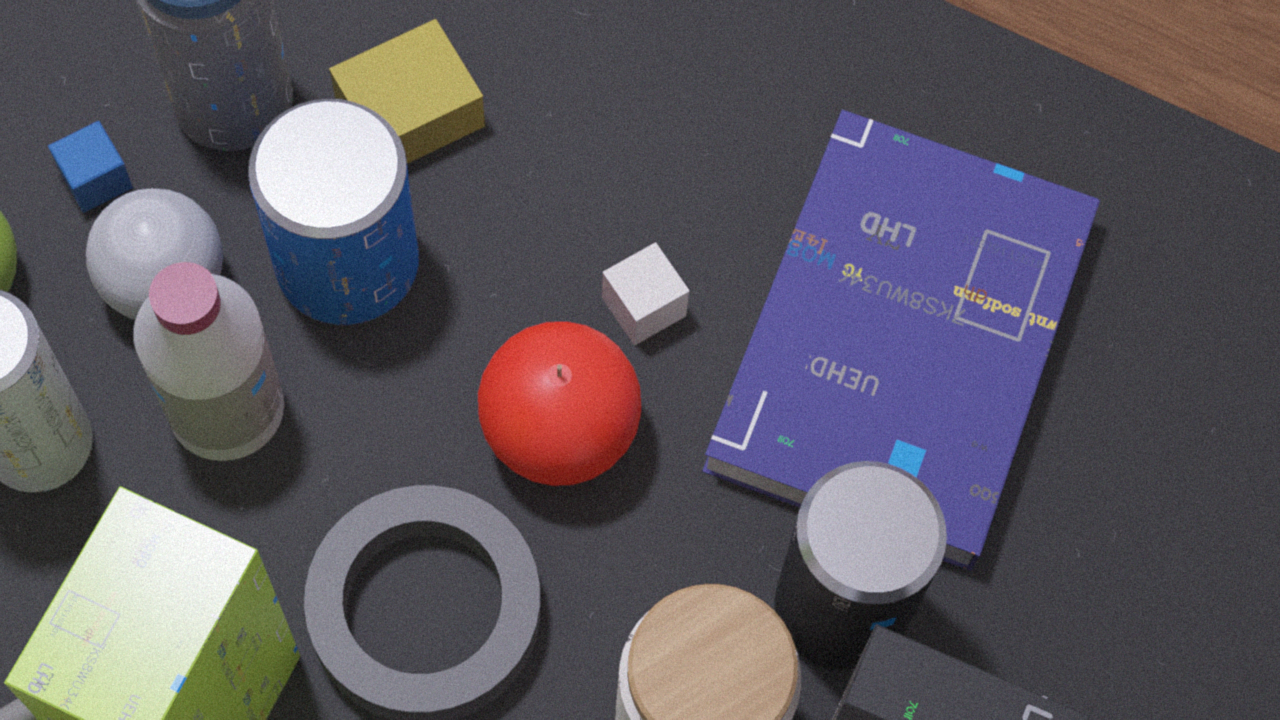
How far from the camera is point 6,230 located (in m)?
1.117

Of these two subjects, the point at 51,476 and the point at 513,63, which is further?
the point at 513,63

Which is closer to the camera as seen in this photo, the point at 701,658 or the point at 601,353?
the point at 701,658

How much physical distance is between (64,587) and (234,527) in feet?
0.625

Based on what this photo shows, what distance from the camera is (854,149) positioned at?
1.170 m

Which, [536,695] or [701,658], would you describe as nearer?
[701,658]

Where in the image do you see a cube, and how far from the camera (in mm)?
[645,293], 1128 mm

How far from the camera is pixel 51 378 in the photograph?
1029 millimetres

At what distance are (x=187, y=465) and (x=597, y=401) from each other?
214 millimetres

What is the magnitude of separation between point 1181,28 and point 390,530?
1306mm

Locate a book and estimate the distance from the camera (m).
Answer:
(905, 326), 1.132 m

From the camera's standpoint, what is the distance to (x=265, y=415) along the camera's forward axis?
109.9 centimetres

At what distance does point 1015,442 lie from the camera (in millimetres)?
1110

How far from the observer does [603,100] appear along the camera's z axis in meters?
1.205

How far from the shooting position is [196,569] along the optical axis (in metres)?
0.925

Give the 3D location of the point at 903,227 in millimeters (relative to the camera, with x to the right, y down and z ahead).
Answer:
(135, -68, 1153)

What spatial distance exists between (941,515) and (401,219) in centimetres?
29.6

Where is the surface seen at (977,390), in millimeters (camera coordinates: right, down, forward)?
(168, 15, 1120)

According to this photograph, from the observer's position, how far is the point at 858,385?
44.05 inches
